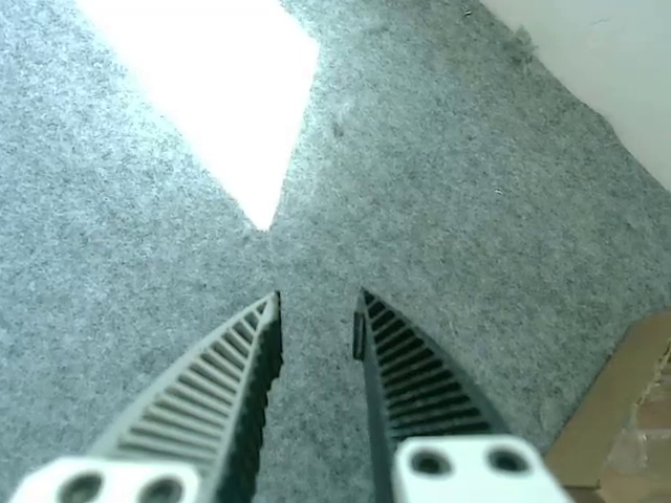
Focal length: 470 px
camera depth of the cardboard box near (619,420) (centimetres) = 25.5
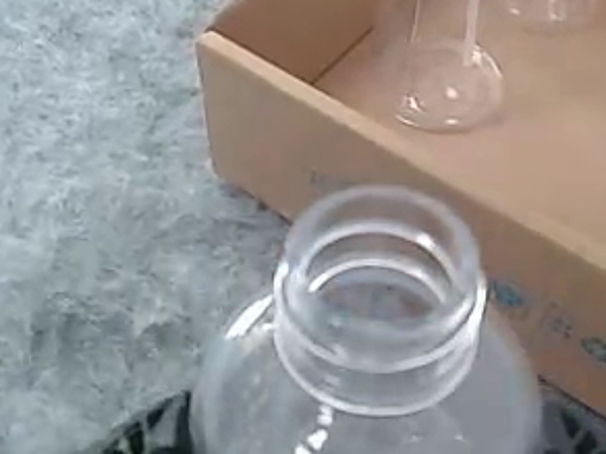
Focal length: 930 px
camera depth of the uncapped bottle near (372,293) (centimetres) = 11.0
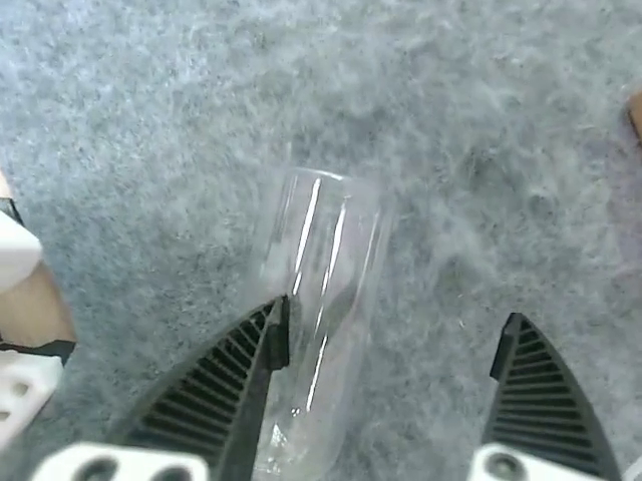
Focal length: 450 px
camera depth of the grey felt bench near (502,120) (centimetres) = 17.2
